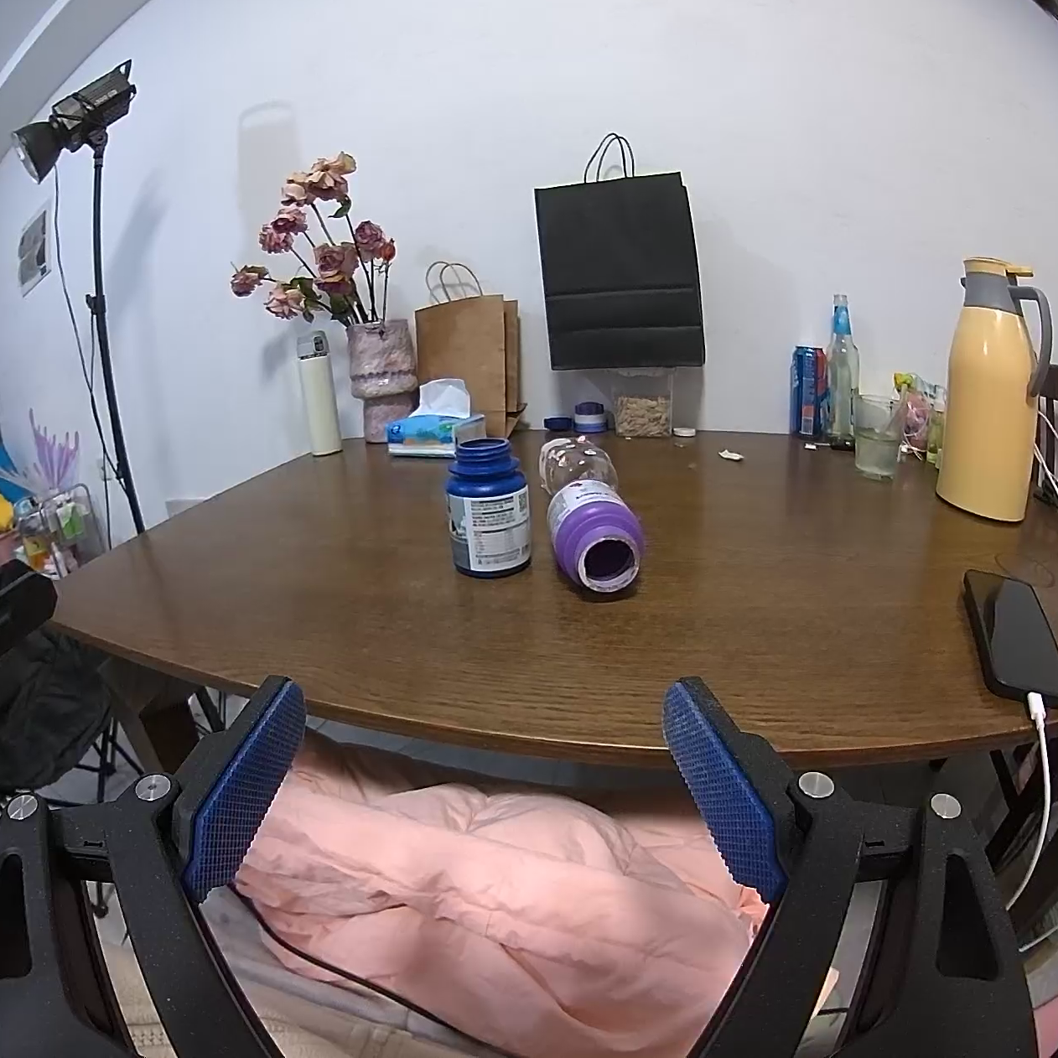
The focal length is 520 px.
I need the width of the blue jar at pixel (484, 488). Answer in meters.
0.060
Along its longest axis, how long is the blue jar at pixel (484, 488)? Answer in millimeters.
105
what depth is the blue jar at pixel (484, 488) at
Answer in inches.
14.7
